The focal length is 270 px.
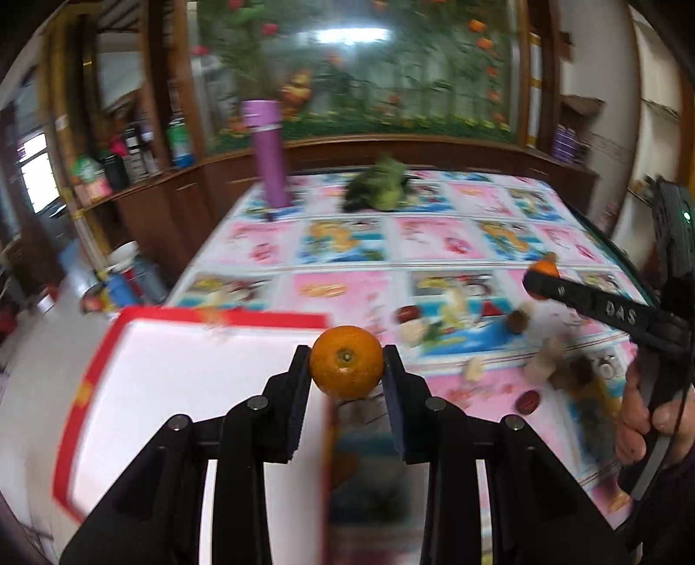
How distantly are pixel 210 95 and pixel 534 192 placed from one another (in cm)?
148.0

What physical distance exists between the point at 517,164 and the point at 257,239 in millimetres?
1451

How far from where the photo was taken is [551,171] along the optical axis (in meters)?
1.052

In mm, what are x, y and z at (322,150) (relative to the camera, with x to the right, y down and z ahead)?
(-108, -649, 1156)

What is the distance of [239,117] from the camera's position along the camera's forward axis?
43.09 inches

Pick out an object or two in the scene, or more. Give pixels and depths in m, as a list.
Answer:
- green leafy vegetable (382,189): 0.425 m
- purple tumbler (266,151): 0.433 m
- small orange tangerine (345,362): 0.100 m

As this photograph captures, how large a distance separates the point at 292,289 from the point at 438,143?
119.0 centimetres

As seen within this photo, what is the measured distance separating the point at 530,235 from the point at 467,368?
1.096 ft

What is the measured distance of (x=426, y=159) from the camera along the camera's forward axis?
117.6 cm

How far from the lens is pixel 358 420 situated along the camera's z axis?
0.637 feet

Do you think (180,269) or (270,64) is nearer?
(270,64)

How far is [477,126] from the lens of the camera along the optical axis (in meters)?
1.117

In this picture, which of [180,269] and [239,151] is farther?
[180,269]

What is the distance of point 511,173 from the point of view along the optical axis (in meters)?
1.181

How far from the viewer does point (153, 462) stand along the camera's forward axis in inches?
1.85

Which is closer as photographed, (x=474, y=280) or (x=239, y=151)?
(x=474, y=280)

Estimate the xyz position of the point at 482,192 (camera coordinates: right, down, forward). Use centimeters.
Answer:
(30.4, -20.7, 50.7)

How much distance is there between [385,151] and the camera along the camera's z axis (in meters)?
1.160
